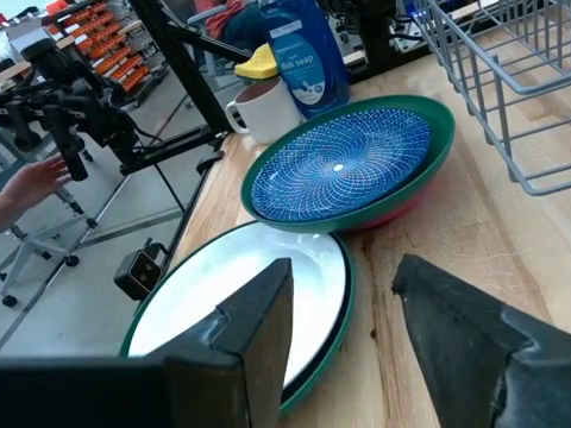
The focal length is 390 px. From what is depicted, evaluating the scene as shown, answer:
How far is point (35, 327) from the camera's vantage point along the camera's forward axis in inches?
84.46

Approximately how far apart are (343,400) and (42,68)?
839 millimetres

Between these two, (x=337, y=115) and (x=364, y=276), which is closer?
(x=364, y=276)

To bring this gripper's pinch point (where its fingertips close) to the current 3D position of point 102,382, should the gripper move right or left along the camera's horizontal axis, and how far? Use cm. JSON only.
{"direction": "left", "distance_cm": 3.4}

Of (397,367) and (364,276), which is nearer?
(397,367)

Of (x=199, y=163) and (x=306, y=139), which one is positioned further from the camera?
(x=199, y=163)

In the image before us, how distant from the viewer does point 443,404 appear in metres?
0.08

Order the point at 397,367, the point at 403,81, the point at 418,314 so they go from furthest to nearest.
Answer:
1. the point at 403,81
2. the point at 397,367
3. the point at 418,314

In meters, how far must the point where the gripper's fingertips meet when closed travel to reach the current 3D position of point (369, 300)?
0.26

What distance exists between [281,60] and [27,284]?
256.7 cm

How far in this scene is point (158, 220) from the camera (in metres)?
2.49

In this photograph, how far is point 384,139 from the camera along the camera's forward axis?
0.46 meters

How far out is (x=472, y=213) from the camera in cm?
36.8

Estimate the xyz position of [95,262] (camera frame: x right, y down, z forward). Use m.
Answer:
(-1.152, 0.294, 2.434)

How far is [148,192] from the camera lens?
9.582 ft

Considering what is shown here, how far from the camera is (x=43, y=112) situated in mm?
747

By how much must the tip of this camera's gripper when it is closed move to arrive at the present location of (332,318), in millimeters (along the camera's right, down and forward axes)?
(21, 69, 212)

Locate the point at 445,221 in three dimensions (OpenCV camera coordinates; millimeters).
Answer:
(161, 8, 377)

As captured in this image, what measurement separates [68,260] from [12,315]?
411 mm

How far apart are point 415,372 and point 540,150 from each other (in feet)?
0.90

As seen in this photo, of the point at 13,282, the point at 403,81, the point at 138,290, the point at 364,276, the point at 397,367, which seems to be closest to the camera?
the point at 397,367

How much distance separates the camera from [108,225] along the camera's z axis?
2.77 meters

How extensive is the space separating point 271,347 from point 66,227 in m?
3.22

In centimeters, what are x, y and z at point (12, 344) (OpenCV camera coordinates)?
(-143.0, 68.5, 212.0)

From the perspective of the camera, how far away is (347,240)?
421 millimetres

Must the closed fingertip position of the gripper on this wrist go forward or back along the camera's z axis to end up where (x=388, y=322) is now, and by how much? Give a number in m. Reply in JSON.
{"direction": "forward", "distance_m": 0.217}

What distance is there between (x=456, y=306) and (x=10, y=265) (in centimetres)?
313.4
